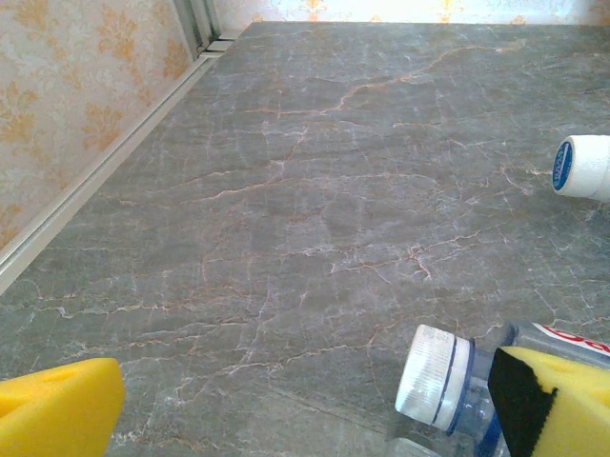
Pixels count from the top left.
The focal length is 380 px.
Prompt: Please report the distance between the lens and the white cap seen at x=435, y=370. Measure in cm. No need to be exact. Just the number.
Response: 12

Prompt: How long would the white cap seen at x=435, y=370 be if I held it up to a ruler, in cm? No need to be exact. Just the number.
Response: 3

